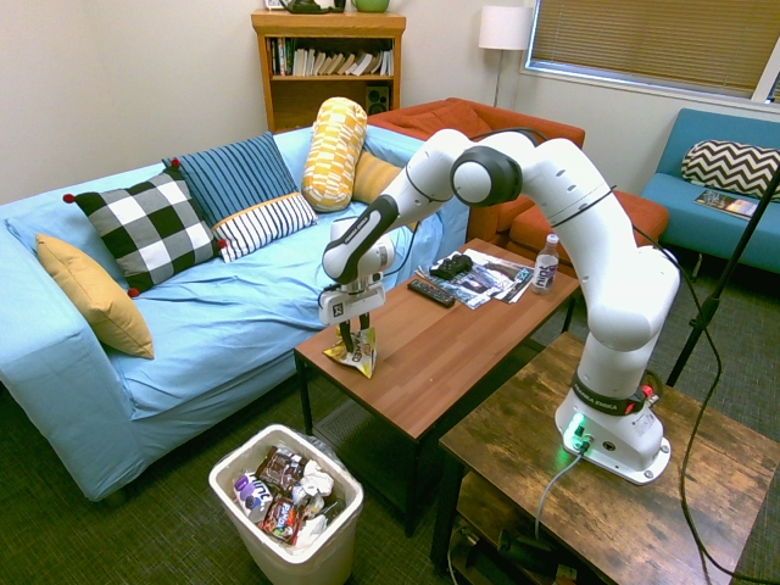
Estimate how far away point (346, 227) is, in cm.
115.1
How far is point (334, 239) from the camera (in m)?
1.165
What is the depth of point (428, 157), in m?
0.902
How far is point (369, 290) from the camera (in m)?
1.266
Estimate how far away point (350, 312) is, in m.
1.228
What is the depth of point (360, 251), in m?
1.015
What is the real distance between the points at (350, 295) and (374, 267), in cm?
14.5
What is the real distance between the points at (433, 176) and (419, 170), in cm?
3.1
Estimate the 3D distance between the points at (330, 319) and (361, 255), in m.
0.236
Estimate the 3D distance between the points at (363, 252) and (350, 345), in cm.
33.0
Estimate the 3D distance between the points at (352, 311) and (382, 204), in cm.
36.4
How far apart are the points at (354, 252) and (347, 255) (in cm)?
1.8
